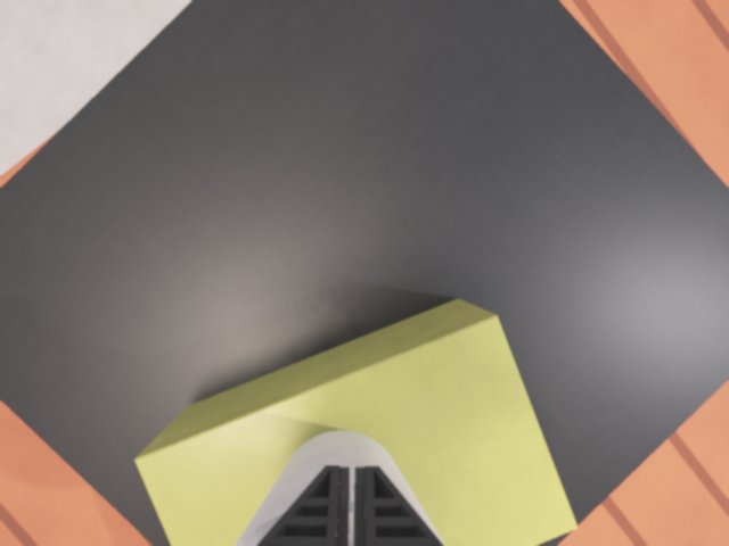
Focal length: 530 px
Looking through the camera, the box located at (392, 397) is about 0.213 m away.
The camera is separated from the spot at pixel (672, 117) by 0.288 m.
The box located at (392, 397) and the spot at pixel (672, 117) are 0.221 m apart.
The spot at pixel (261, 476) lies at roughly 0.213 m from the camera.
The depth at the spot at pixel (222, 456) is 0.212 m.
